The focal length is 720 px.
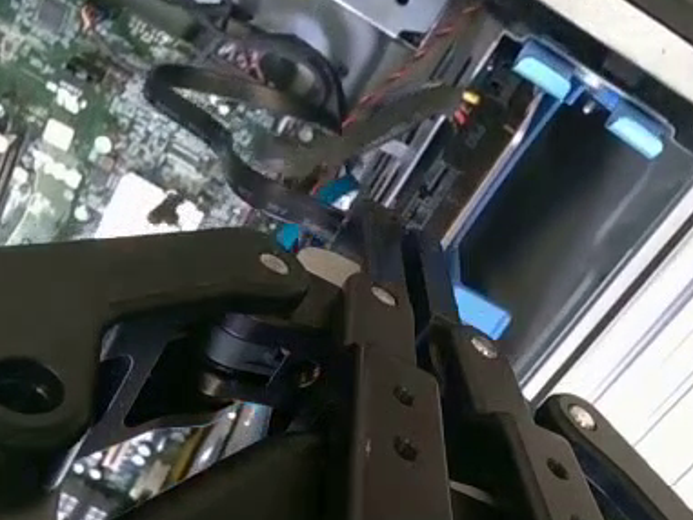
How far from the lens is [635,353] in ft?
1.292

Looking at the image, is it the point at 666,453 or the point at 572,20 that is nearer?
the point at 572,20

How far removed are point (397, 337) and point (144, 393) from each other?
1.54 inches

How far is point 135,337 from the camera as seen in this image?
9.3 centimetres

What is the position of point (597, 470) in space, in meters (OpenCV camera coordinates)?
(0.038, 0.032, 0.107)

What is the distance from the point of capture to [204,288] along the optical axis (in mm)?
101

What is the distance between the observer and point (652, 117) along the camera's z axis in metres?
0.202

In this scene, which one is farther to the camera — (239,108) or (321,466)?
(239,108)

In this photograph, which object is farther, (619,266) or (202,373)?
(619,266)

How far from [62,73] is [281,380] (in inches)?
11.77

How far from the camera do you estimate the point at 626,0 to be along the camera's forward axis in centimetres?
17.9

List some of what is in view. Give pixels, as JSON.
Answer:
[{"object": "black disk wire", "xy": [210, 82]}]

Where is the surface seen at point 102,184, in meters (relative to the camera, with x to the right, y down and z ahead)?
(-0.126, -0.039, 0.378)

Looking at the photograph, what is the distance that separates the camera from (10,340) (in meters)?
0.074

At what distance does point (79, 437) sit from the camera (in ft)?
0.230

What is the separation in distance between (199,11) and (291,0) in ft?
0.142

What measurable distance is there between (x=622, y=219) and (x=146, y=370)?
179 millimetres

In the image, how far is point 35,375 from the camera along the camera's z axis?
0.074m
